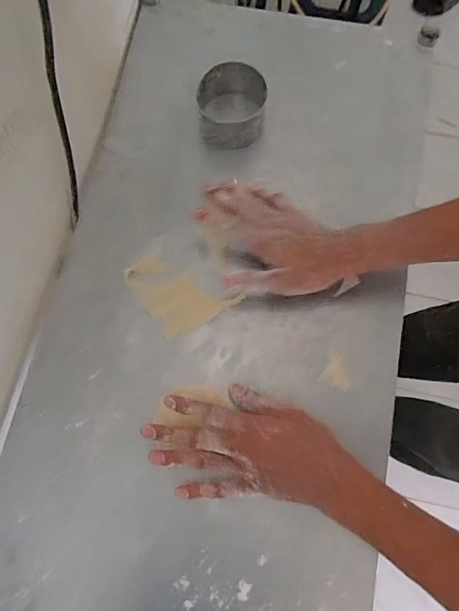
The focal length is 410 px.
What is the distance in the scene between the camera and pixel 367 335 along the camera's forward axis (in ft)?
1.480

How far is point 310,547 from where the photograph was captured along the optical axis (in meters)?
0.378

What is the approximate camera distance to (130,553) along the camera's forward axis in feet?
1.218

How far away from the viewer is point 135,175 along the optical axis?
52.5 cm

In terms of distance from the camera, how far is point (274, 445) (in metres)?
0.362

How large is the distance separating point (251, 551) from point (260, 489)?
69 mm

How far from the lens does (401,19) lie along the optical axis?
5.179ft

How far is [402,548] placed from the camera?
317mm

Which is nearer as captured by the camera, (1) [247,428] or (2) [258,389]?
(1) [247,428]

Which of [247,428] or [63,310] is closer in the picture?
[247,428]

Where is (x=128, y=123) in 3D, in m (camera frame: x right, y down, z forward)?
(-0.131, -0.231, 0.537)

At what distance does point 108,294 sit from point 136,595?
307 mm

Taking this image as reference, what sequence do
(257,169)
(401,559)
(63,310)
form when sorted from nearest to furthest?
(401,559), (63,310), (257,169)

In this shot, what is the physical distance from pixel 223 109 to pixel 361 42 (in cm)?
22.1

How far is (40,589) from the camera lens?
350mm

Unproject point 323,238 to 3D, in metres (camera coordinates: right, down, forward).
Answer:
(0.098, -0.068, 0.440)

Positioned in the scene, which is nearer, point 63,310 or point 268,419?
point 268,419

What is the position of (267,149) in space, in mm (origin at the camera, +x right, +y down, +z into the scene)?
(45, -191, 528)

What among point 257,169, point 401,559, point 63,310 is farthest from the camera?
point 257,169

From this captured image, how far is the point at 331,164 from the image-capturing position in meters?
0.537

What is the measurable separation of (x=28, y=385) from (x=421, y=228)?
423 mm

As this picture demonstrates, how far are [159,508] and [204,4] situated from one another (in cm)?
62.5

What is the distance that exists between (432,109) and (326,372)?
140.1 centimetres
